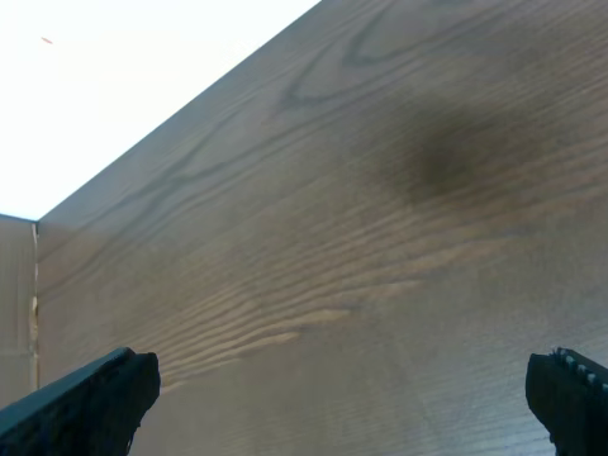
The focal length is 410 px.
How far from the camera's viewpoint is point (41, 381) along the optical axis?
24.79 inches

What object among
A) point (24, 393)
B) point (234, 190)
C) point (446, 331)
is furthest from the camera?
point (24, 393)

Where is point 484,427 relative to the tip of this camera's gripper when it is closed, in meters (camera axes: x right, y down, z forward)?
(0.127, 0.117, 0.202)

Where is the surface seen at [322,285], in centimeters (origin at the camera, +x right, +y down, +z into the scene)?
(1.9, 5.6, 40.0)

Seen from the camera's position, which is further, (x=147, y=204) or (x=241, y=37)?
(x=147, y=204)

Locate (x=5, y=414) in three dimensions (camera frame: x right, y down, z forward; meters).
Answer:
(-0.048, 0.030, 0.071)

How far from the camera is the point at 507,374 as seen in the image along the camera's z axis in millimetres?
295

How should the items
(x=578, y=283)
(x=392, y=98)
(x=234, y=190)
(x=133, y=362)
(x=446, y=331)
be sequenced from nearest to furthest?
(x=133, y=362) → (x=578, y=283) → (x=446, y=331) → (x=392, y=98) → (x=234, y=190)

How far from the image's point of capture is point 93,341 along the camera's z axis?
581 millimetres

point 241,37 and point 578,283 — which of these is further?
point 241,37

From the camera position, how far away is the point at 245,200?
48.0cm

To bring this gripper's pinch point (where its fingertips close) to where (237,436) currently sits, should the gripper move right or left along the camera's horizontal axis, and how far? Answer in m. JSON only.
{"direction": "left", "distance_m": 0.074}

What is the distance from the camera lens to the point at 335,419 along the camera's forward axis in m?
0.36

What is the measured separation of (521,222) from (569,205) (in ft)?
0.12

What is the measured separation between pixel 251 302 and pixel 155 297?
0.16 m

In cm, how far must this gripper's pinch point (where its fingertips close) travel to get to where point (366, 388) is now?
28.4

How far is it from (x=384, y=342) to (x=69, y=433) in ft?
1.01

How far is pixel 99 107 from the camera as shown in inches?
21.73

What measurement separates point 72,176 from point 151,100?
202 millimetres

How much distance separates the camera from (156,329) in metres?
0.52

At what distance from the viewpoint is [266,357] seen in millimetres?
419

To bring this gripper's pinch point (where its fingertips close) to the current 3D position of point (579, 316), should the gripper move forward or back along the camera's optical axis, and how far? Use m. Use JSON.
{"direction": "forward", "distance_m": 0.181}

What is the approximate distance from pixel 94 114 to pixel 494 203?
0.50m

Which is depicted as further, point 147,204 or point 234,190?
point 147,204

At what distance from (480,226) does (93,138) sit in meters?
0.53

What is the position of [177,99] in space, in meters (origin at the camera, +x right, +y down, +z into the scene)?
(-0.167, -0.172, 0.569)

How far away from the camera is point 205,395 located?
0.45 meters
